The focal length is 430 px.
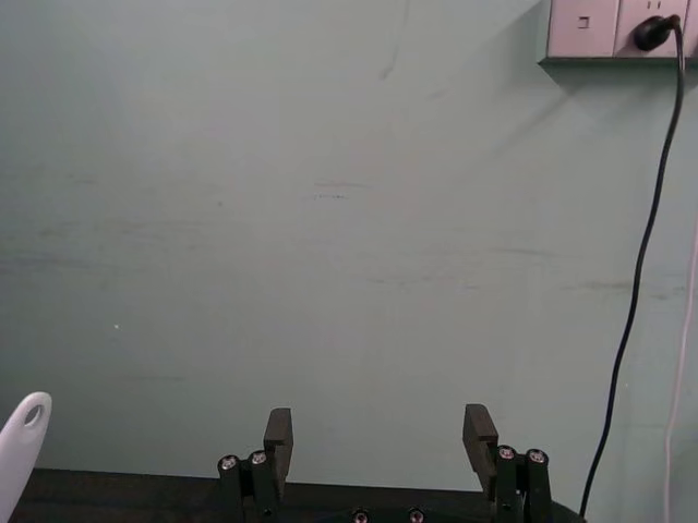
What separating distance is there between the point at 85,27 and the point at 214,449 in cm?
70.2

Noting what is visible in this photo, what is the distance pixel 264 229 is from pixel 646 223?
594 mm

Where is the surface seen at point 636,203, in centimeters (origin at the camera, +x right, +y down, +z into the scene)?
(44.3, -9.1, 65.5)

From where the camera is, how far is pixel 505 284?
2.248 ft

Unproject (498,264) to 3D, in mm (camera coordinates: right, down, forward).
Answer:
(239, 3, 679)

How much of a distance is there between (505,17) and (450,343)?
0.498m

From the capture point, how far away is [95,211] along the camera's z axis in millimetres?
675

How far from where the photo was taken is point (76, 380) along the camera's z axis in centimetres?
72.9

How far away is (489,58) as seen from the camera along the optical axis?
0.621 m

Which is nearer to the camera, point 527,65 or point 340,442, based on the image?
point 527,65

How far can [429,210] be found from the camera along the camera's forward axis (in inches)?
26.18

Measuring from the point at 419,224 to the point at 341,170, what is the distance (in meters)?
0.146

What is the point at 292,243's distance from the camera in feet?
2.227

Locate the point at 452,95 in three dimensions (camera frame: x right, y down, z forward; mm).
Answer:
(153, -247, 632)

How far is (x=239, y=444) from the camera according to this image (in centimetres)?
74.7

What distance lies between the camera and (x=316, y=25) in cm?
61.8

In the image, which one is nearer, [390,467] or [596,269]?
[596,269]

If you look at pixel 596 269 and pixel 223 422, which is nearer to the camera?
pixel 596 269

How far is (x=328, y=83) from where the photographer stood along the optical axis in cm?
63.2

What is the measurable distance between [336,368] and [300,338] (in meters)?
0.080

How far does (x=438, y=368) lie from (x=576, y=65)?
50.7 cm
